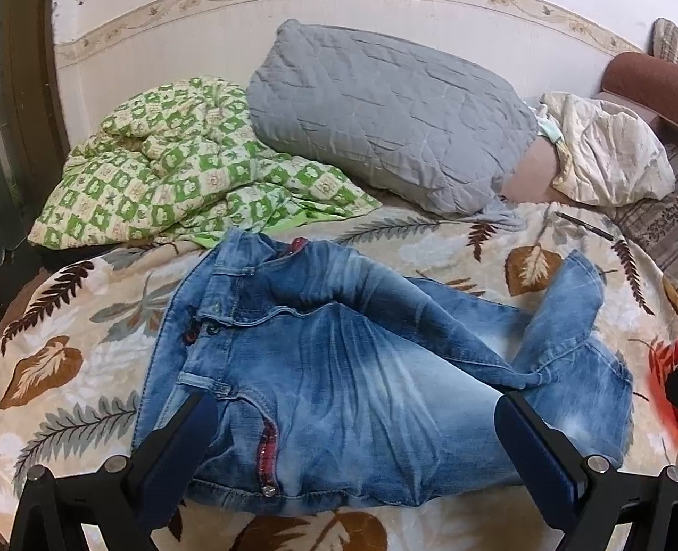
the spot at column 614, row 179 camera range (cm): 56
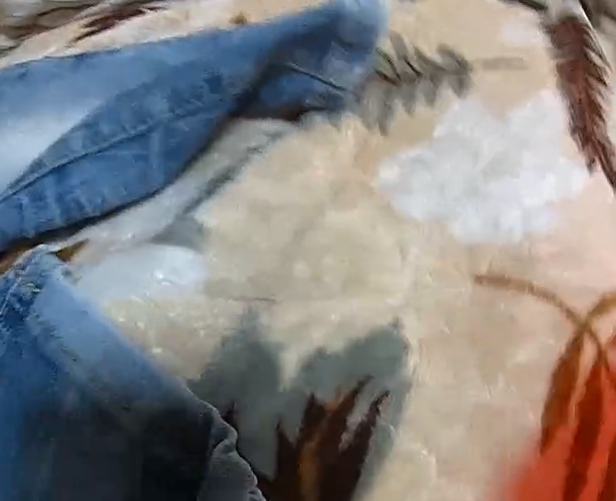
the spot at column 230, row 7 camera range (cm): 33
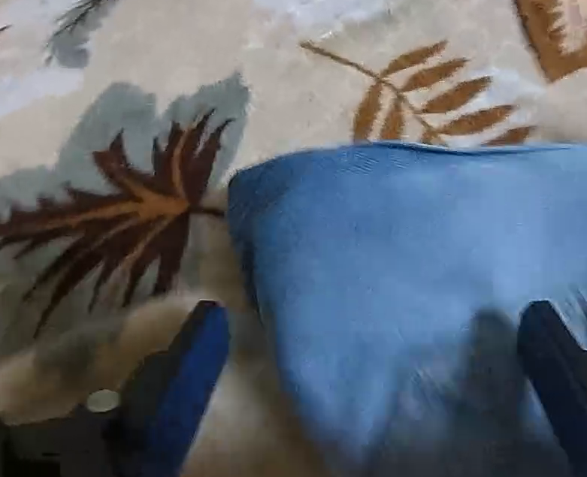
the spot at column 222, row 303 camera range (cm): 16
